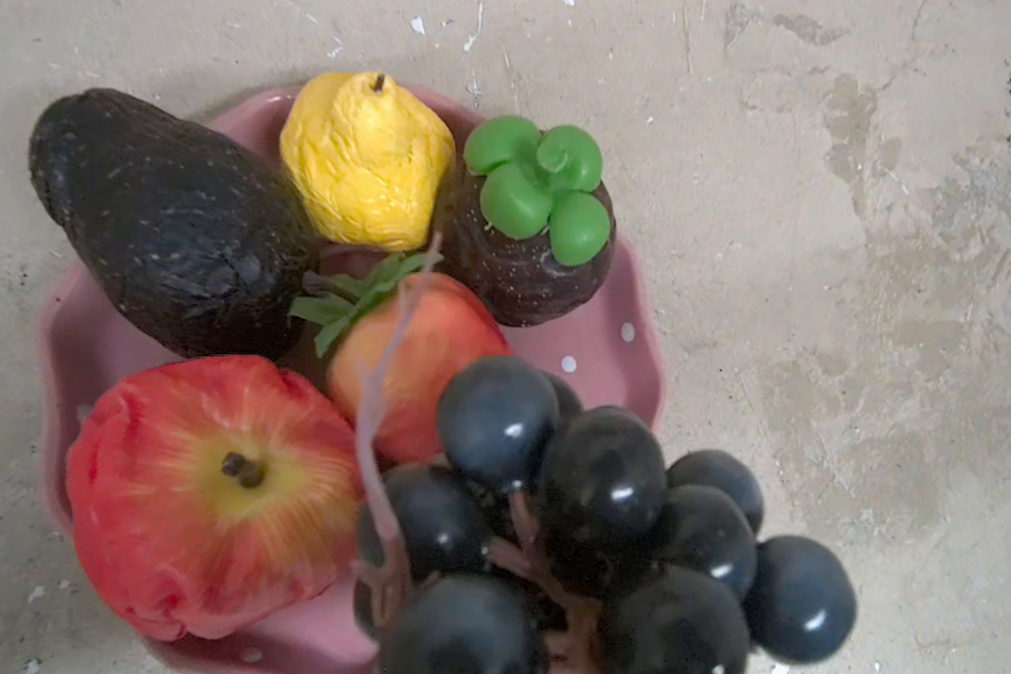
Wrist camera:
Question: is the yellow lemon seen at (x=368, y=148) thinner than 4 in across
Write 1 for yes and 0 for no.
Answer: 1

Question: Camera distance of the strawberry seen at (x=455, y=336) in inches?
Answer: 7.3 in, roughly.

Question: Nearer to camera: the dark avocado seen at (x=187, y=223), or the red apple seen at (x=213, y=471)?
Answer: Going with the red apple.

